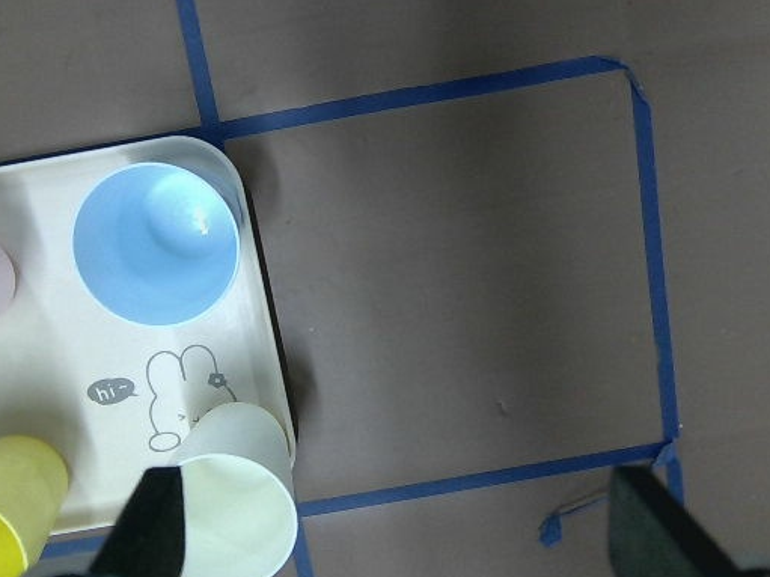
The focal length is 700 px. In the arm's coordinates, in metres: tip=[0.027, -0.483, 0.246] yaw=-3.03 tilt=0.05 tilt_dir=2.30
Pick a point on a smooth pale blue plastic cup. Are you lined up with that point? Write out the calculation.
Smooth pale blue plastic cup: pixel (155, 232)
Going straight down, the gripper lands at: (360, 263)
Error right in the picture ≈ -0.114 m
Error up in the picture ≈ 0.022 m
Picture right, in the arm's axes = (cos(yaw), sin(yaw)) = (cos(-3.03), sin(-3.03)) = (-0.994, -0.111)
Picture up, in the arm's axes = (-sin(yaw), cos(yaw)) = (0.111, -0.994)
Move = error right × picture right + error up × picture up = -0.114 × (-0.994, -0.111) + 0.022 × (0.111, -0.994) = (0.116, -0.009) m
Goal = tip + move = (0.027, -0.483) + (0.116, -0.009) = (0.143, -0.492) m
Length of the move = √(0.116² + (-0.009)²) = 0.116 m
Lined up (within 0.02 m)? 0.116 ≥ 0.02, so no
